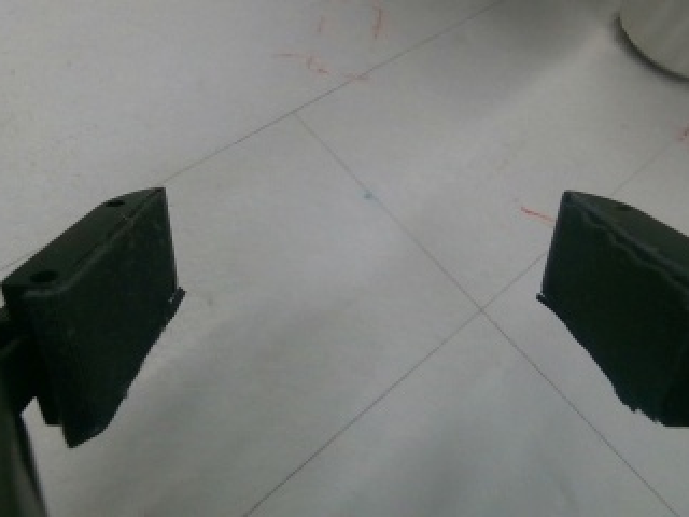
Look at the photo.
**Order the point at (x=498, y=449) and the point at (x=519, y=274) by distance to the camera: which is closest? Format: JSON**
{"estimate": "point at (x=498, y=449)"}

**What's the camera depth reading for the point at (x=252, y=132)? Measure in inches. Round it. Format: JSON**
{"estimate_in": 6}

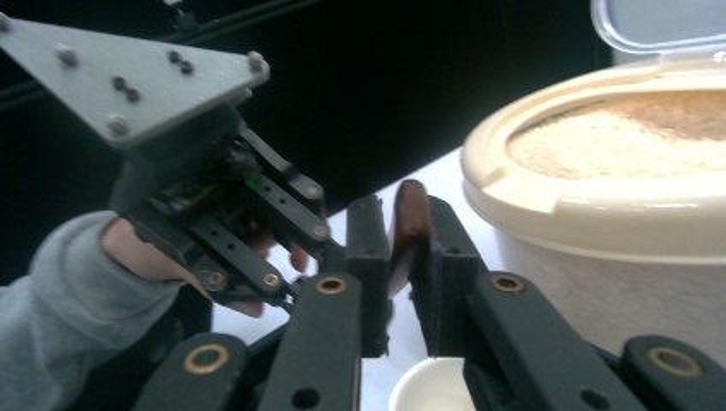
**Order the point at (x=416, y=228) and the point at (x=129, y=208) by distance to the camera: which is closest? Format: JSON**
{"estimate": "point at (x=416, y=228)"}

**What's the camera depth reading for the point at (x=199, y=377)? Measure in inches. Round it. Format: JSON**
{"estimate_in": 2}

